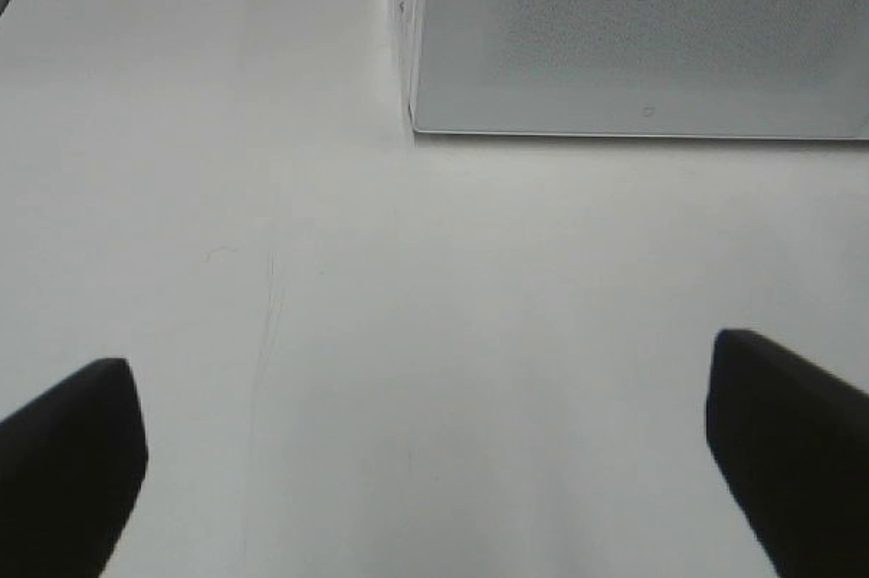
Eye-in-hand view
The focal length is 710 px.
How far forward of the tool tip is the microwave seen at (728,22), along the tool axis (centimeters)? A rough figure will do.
38 cm.
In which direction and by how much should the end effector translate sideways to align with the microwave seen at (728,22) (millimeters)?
203 mm to the right.
